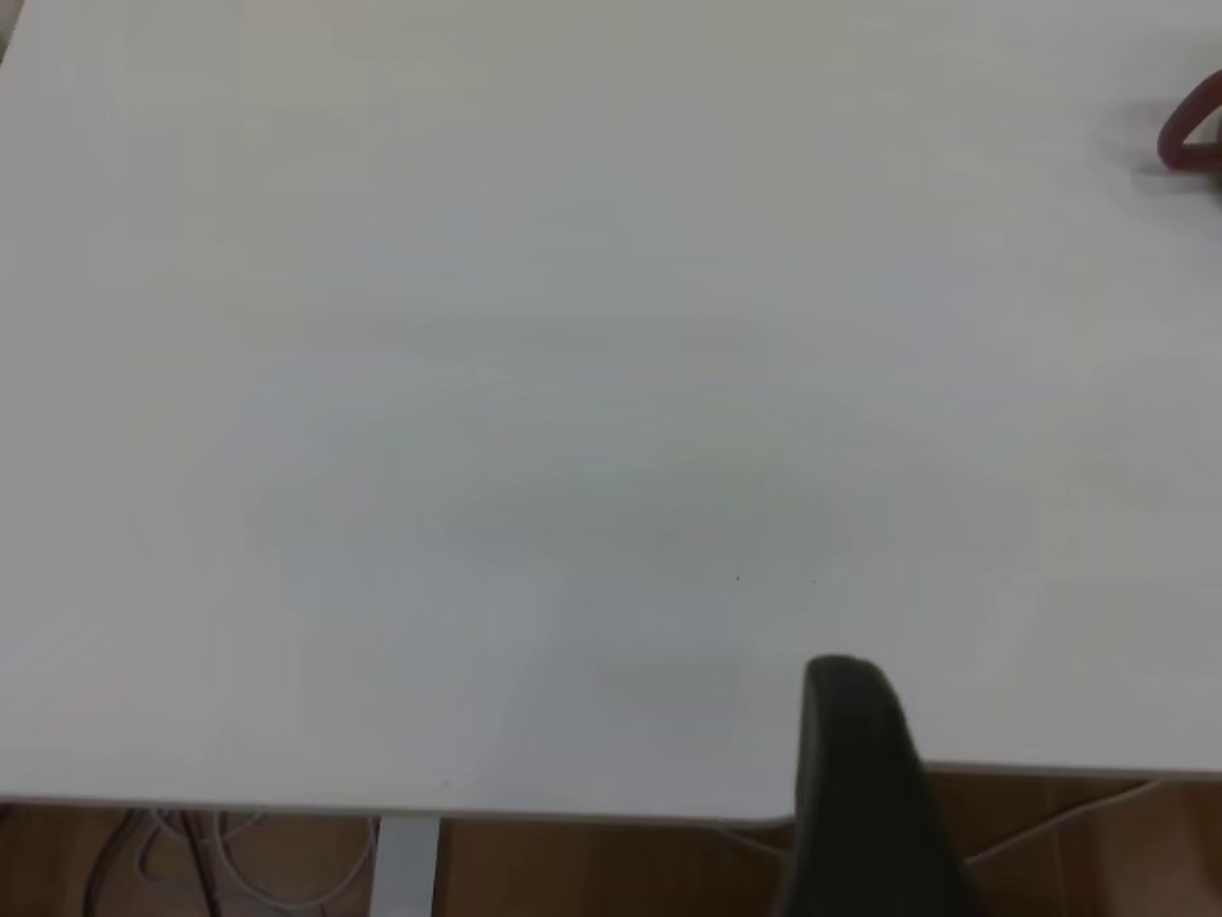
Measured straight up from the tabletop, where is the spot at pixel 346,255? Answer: 0.0 inches
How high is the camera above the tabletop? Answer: 18.4 inches
